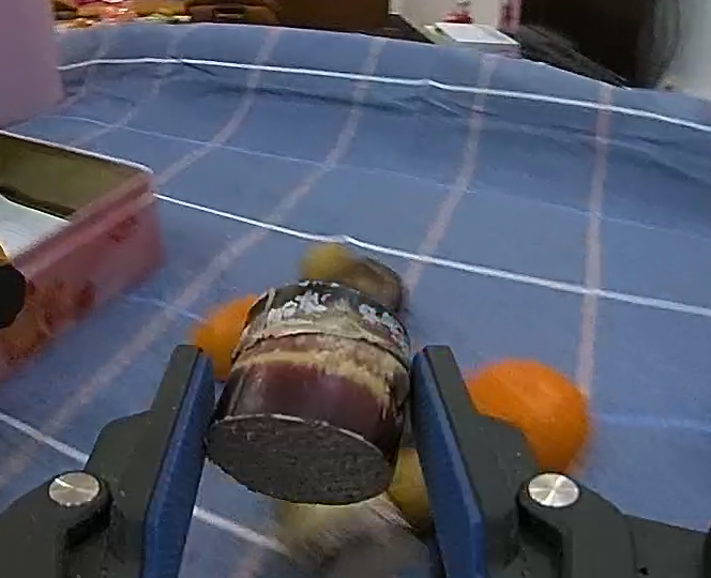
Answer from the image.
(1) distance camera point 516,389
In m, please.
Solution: 0.208
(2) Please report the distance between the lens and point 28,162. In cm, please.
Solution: 34.3
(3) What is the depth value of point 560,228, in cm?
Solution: 37.0
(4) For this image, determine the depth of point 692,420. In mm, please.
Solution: 235
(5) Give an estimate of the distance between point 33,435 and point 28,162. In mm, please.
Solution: 195
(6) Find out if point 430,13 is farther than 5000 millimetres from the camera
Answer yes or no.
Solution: No.
